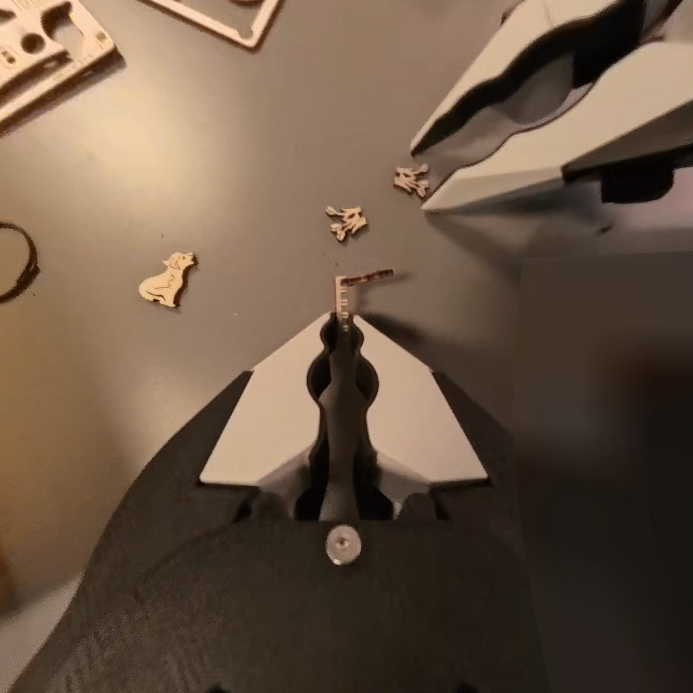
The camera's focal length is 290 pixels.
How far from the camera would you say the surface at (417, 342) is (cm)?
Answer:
15.9
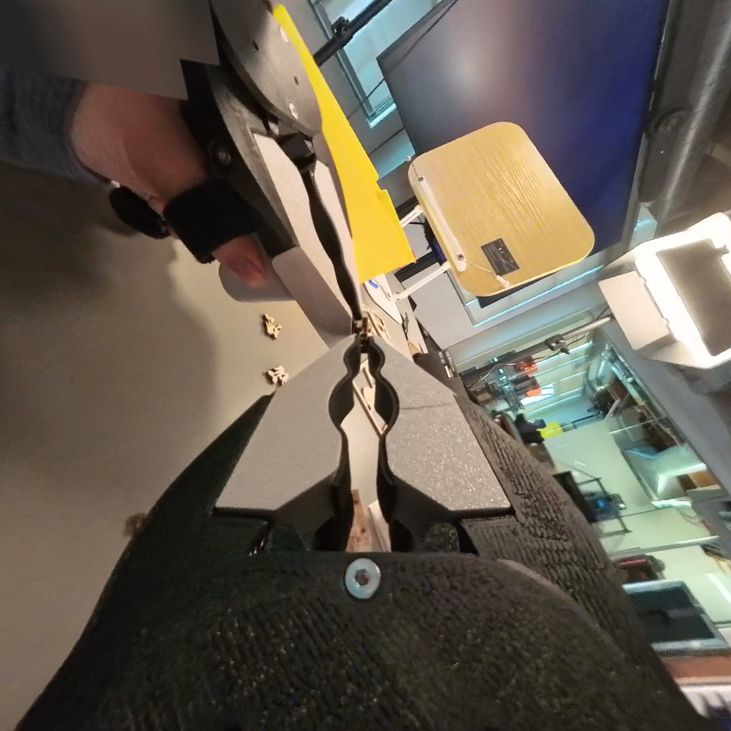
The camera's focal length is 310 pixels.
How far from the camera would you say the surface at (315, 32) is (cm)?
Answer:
200.6
